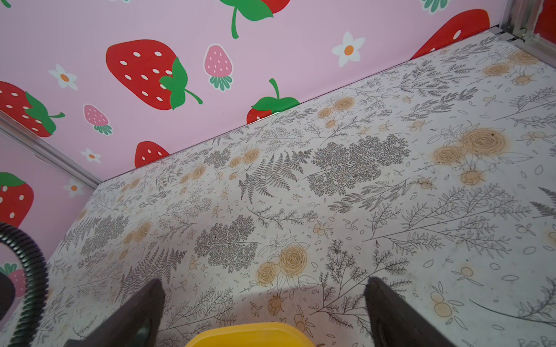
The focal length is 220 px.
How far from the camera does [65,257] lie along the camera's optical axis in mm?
547

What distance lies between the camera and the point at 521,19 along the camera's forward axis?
0.396m

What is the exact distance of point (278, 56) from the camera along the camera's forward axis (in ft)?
1.538

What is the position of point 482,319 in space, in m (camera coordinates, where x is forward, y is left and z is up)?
(0.201, -0.175, -0.117)

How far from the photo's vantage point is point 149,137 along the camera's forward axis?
2.084ft

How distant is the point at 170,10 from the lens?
16.15 inches

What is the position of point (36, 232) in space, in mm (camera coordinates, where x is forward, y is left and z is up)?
(606, 719, -165)

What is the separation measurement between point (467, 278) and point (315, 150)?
0.253 metres

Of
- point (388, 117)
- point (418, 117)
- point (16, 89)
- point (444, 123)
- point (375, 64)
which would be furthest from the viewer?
point (16, 89)

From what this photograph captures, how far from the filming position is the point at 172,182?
0.547 meters

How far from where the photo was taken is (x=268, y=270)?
303mm

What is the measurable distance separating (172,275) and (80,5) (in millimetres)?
527

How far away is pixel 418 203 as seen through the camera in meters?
0.278

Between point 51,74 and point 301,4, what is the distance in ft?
2.032

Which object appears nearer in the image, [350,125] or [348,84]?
[350,125]

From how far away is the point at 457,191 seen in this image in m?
0.268

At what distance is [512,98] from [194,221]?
0.526 metres

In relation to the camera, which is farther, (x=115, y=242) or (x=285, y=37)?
(x=115, y=242)

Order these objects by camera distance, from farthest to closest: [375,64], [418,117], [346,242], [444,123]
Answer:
[375,64], [418,117], [444,123], [346,242]

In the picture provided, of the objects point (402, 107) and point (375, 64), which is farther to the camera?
point (375, 64)

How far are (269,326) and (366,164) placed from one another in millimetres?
245

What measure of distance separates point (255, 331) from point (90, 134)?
742 millimetres

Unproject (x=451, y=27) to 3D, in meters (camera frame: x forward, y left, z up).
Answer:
(0.431, -0.331, 0.263)
